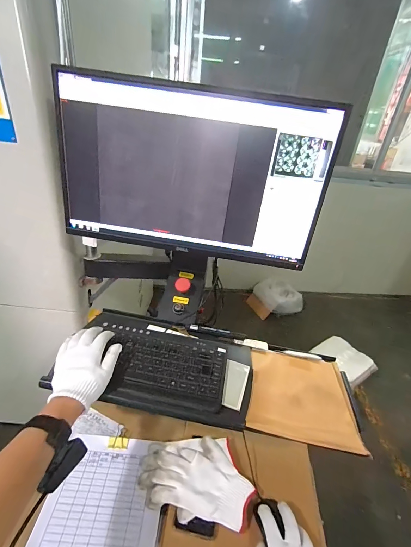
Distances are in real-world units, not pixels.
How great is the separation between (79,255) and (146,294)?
0.846 metres

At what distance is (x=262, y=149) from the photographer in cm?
52.3

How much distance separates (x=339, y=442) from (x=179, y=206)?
1.703ft

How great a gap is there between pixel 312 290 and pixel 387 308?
0.686 meters

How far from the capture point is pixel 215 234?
0.591 metres

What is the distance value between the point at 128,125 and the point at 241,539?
78.0 centimetres

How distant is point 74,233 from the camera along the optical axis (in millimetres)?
638

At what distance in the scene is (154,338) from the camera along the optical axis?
1.975 ft

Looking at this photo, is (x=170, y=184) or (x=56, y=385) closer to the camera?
(x=56, y=385)

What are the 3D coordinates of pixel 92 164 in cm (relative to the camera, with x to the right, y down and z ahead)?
(-23.4, -22.6, 56.7)

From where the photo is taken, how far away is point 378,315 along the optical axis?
7.320 feet

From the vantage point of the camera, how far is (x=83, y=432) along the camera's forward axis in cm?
61.3

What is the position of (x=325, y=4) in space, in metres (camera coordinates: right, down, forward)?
(0.788, -1.773, 1.802)

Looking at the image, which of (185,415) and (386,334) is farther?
(386,334)

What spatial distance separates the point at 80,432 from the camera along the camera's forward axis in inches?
24.10

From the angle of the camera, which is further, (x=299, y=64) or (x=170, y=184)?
(x=299, y=64)

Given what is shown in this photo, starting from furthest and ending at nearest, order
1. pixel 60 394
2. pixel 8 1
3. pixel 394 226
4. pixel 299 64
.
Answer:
pixel 299 64 > pixel 394 226 > pixel 8 1 > pixel 60 394

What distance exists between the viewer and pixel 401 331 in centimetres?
213.6

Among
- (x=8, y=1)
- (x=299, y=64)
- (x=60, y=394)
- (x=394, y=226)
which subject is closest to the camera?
(x=60, y=394)

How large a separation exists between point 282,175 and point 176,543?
2.261 ft

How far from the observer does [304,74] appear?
2.072m

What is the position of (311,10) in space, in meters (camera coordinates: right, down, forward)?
(0.747, -1.858, 1.935)

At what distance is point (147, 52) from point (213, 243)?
1.111 metres
